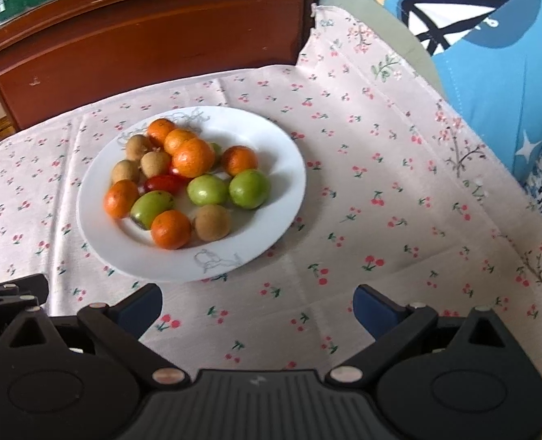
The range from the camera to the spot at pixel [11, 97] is 27 cm.
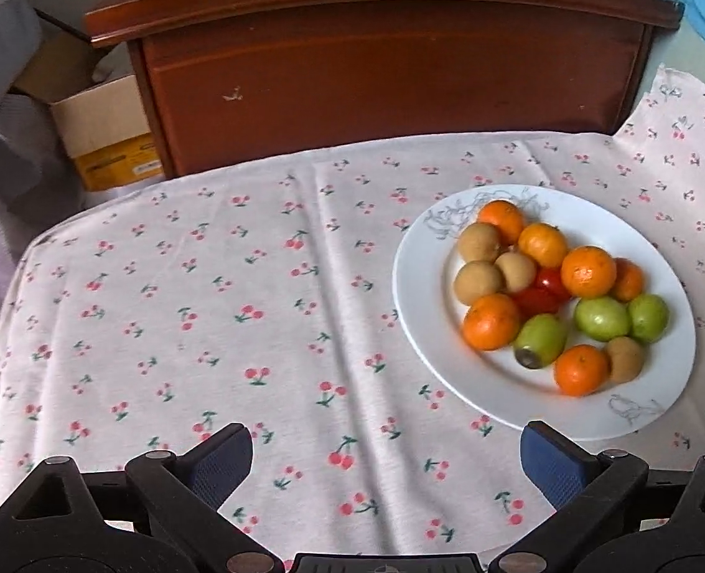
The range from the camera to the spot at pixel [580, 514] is 7 cm.
